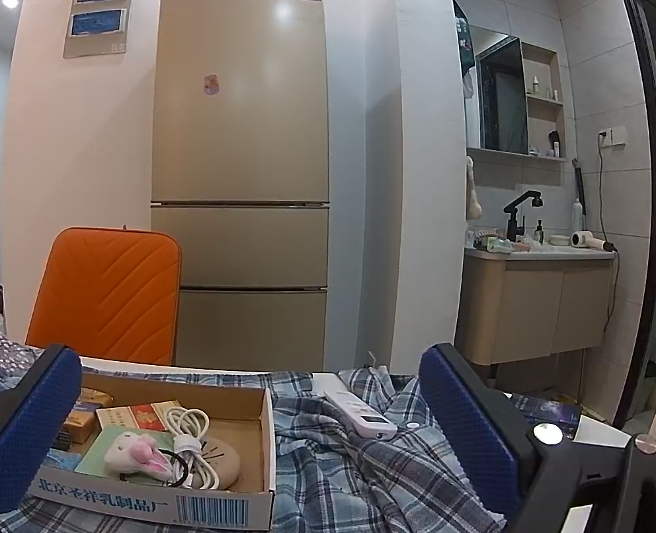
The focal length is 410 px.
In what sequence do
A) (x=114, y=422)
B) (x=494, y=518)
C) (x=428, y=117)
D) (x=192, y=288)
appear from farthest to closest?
(x=428, y=117) → (x=192, y=288) → (x=114, y=422) → (x=494, y=518)

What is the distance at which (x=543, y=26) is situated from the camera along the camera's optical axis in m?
1.75

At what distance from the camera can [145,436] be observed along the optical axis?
0.880 feet

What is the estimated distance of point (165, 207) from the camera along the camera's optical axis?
43.08 inches

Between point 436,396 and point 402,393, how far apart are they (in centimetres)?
38.0

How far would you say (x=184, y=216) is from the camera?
1.11 metres

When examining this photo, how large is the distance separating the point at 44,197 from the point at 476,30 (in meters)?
2.20

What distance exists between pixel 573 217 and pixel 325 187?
4.551ft

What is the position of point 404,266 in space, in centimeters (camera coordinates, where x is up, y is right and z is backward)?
(-0.4, 25.1, -131.9)

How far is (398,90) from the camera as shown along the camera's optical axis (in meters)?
1.27

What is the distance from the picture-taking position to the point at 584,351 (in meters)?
1.78

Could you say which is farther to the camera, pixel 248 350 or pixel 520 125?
pixel 520 125

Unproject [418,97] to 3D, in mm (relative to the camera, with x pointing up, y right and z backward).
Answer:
(548, 321, -1251)

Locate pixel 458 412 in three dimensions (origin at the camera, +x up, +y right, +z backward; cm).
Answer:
(-3.6, 3.4, -9.4)

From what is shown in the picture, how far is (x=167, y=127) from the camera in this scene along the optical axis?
1060 millimetres

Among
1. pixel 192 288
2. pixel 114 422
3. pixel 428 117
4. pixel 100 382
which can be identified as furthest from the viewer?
pixel 428 117

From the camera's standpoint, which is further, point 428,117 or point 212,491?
point 428,117

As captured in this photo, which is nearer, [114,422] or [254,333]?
[114,422]

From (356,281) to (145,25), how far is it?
148.8 cm

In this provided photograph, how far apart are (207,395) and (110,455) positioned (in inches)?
6.65

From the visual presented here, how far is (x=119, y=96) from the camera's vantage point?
1468mm

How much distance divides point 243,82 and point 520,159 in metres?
1.41

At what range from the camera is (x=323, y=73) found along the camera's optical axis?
1.12 m
